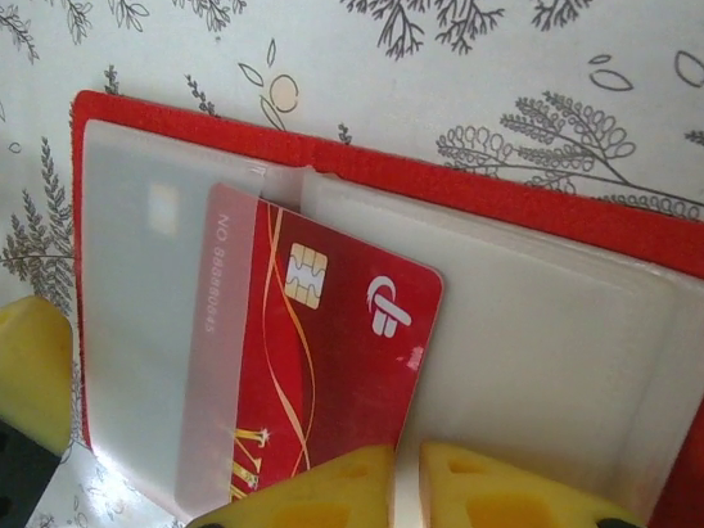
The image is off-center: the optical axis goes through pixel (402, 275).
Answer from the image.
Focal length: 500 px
Tell me where the red credit card is, measured from the fingertips: x, y, z in cm, camera axes x right, y down, z forward.
(-1.3, -2.9, 0.3)
